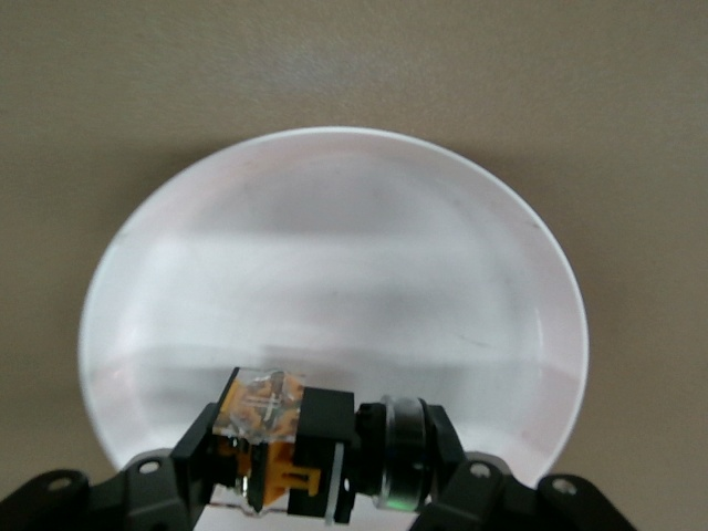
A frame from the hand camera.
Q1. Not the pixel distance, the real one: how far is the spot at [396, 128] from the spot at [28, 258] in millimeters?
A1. 145

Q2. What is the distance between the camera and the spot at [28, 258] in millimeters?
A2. 159

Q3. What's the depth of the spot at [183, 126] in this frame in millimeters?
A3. 147

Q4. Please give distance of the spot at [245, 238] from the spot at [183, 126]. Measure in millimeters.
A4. 44

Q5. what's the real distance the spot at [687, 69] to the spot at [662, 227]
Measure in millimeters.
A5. 56

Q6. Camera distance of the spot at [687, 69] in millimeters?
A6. 147

